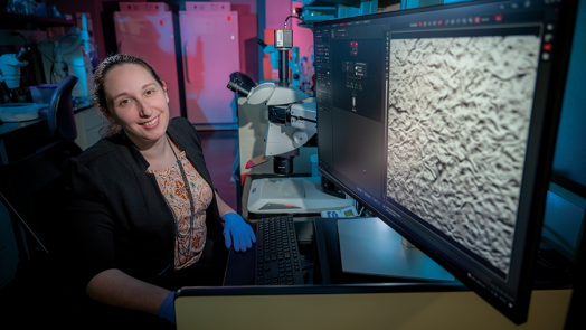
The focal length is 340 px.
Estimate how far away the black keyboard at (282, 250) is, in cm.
84.0
